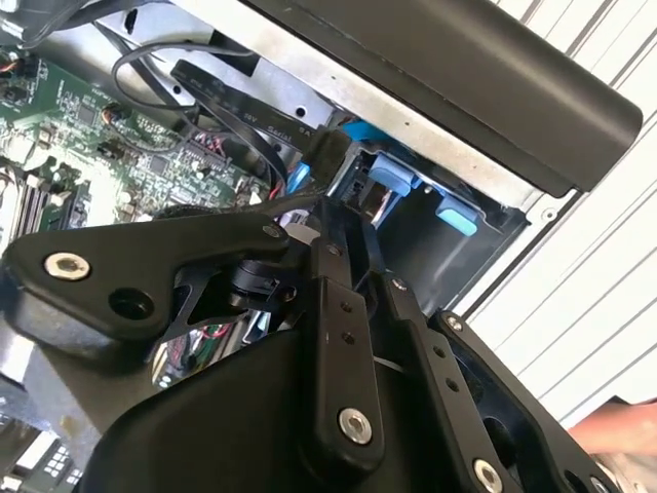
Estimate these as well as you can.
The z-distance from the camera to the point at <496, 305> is 359 mm.
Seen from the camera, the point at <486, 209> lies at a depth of 162 mm.
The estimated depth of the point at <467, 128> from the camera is 134 mm.
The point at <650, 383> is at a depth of 518 mm.
